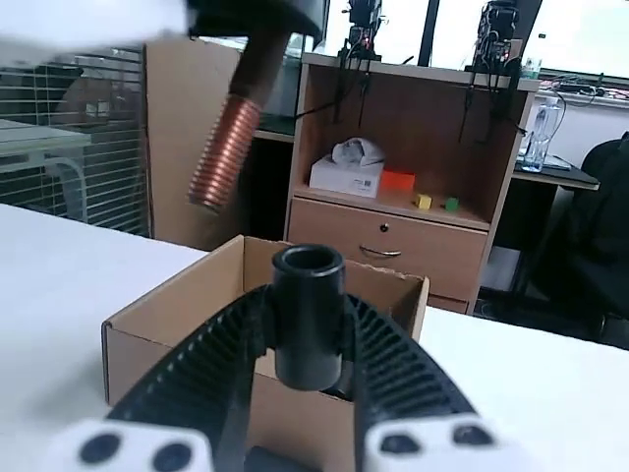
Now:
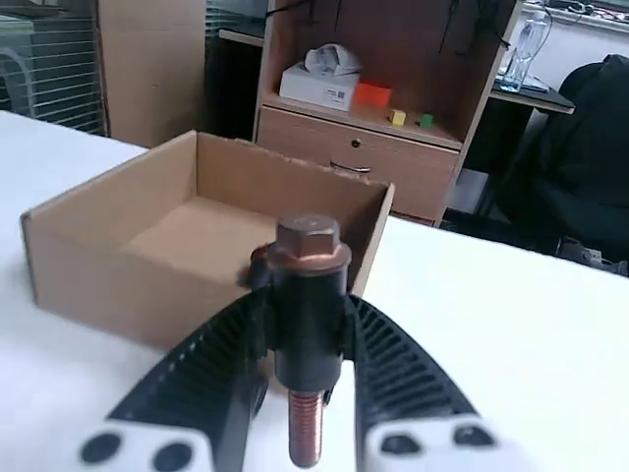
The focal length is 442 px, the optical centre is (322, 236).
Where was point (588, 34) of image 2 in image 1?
[602, 114]
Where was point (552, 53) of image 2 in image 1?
[570, 133]
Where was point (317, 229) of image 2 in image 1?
moved
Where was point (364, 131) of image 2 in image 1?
[391, 216]
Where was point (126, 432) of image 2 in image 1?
on the gripper
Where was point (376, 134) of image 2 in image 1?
[404, 218]
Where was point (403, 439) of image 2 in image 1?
on the gripper
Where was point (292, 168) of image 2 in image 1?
hidden
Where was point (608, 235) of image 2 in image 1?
out of view
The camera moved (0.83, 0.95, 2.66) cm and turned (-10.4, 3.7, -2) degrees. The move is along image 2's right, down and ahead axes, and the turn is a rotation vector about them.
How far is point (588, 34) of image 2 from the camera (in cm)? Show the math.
Match in image 1: (602, 114)
Lens distortion: small
Corrected for the turn = (602, 114) rotated by (10.4, -3.7, 2) degrees = (586, 39)
Parallax in y = 39 - 34 = 5 px, too small to triangulate
Depth ≈ 194.6 cm
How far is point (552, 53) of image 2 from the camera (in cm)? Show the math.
Match in image 1: (570, 133)
Lens distortion: small
Corrected for the turn = (570, 133) rotated by (10.4, -3.7, 2) degrees = (552, 58)
Parallax in y = 58 - 53 = 5 px, too small to triangulate
Depth ≈ 200.2 cm
